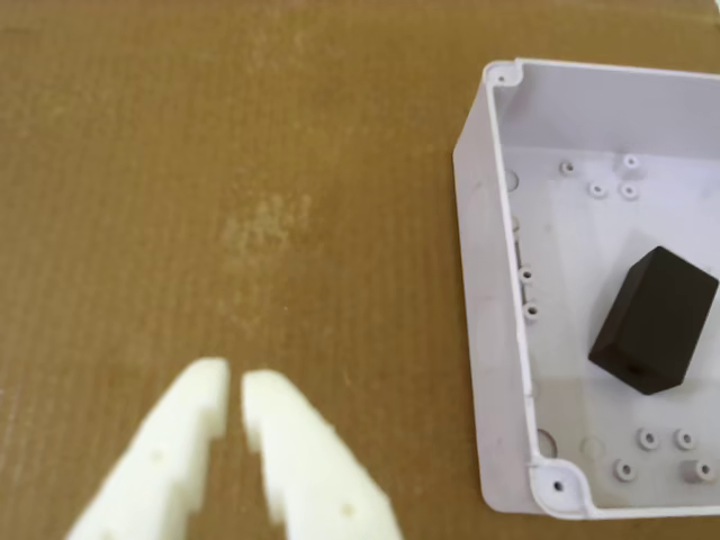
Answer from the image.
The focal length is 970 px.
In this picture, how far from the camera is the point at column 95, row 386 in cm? 23.1 cm
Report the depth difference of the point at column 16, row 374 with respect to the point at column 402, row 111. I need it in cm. -3.7 cm
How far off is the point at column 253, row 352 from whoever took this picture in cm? 23.8 cm
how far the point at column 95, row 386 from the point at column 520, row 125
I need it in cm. 12.6 cm
